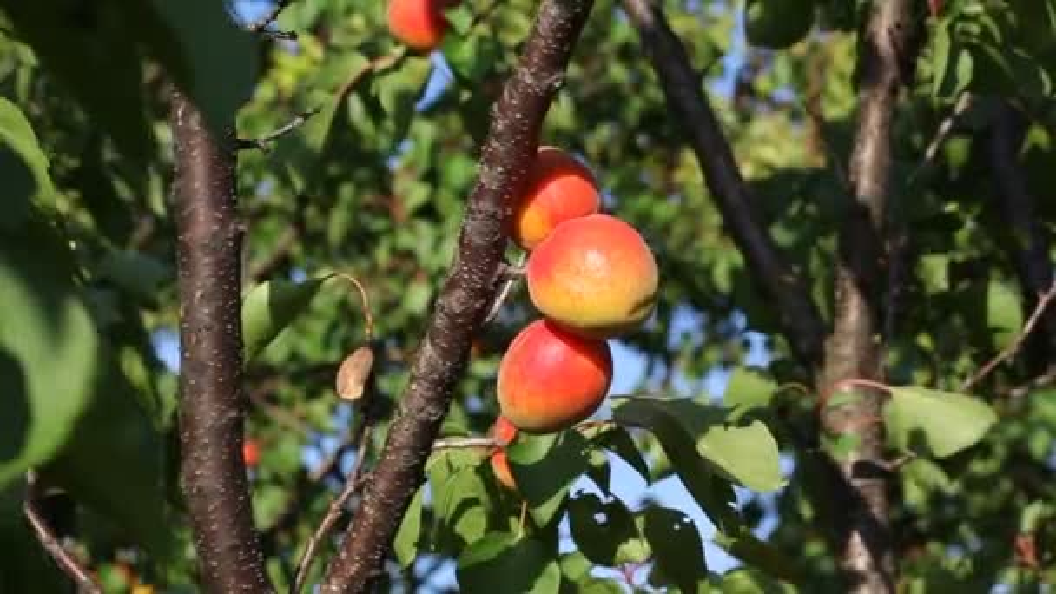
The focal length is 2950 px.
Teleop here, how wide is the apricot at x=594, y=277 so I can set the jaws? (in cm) 4.5 cm
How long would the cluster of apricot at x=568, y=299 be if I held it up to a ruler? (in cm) 11.4 cm
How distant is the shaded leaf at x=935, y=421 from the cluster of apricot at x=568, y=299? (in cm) 37.4 cm
